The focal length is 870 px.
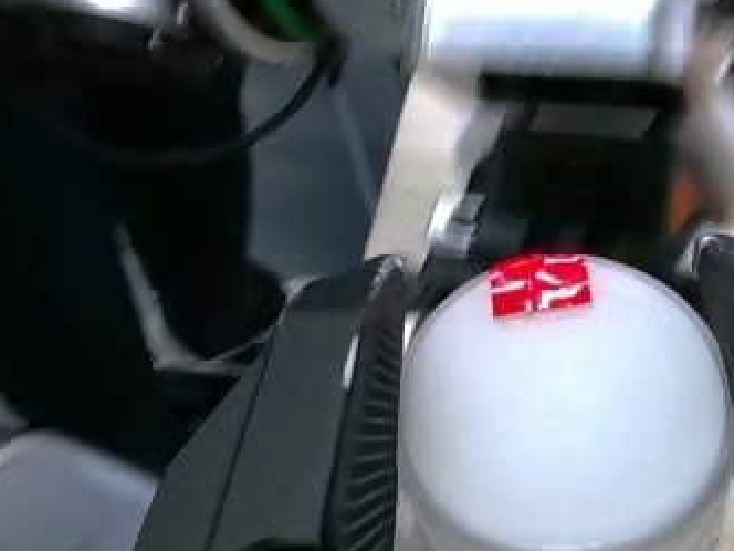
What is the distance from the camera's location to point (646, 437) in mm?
83

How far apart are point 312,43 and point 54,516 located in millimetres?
283

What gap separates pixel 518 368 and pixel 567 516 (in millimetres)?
16

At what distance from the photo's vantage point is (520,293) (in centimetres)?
9.4

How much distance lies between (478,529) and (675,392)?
24 millimetres

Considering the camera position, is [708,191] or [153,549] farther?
[708,191]

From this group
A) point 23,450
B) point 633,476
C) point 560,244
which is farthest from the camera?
point 23,450

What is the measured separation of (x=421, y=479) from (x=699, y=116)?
8.6 centimetres

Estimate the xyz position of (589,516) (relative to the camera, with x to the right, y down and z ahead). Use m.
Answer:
(0.021, 0.022, 0.081)

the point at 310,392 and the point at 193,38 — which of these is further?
the point at 193,38

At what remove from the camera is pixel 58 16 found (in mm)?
286

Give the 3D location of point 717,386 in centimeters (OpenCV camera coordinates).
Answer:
(3.6, 1.2, 8.8)

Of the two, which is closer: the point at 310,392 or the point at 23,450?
the point at 310,392

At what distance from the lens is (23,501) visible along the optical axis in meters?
0.442

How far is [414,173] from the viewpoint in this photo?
1.308 feet

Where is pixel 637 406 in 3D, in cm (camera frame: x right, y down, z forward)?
(2.7, 1.3, 8.4)

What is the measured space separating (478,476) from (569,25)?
5.7cm

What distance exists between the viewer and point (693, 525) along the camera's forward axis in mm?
81

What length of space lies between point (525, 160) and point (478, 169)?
0.047 feet

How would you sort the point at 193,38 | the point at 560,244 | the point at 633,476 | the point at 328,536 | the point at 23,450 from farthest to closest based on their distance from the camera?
the point at 23,450
the point at 193,38
the point at 560,244
the point at 633,476
the point at 328,536

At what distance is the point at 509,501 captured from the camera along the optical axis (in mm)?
83

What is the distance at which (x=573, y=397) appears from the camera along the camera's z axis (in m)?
0.086

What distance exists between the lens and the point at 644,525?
0.080 m
